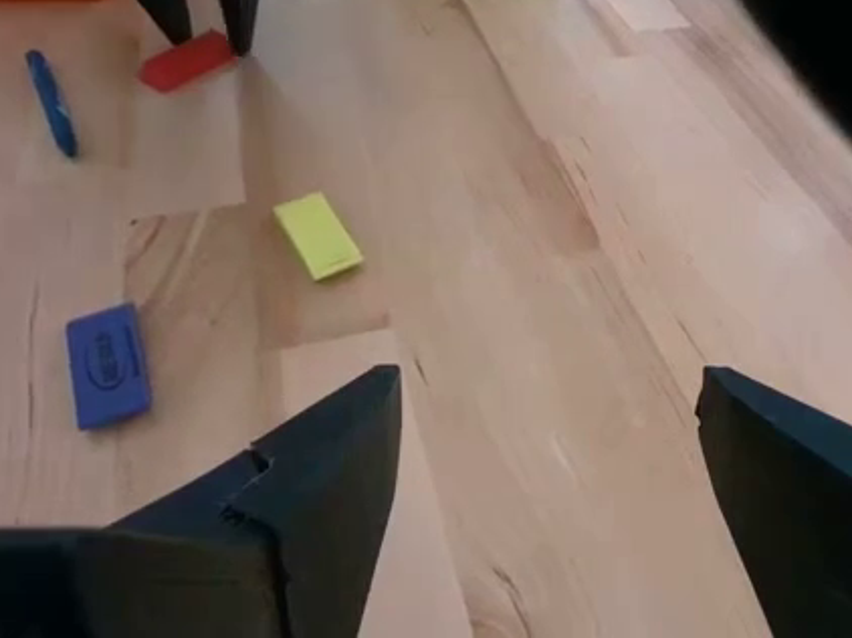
[request] Suppose the photo fades out column by column, beginning on the right. Is the dark slim pen at (45,83) gone before the middle of the picture?
a. yes
b. no
[reply] b.
[request] On a centred gripper, which side is a bumper pad against the blue eraser at (103,342) least needed, right or left?
a. right
b. left
[reply] a.
[request] If I tell the robot to shift its gripper leftward in the camera frame, will that help it reach the dark slim pen at (45,83)?
a. yes
b. no
[reply] a.
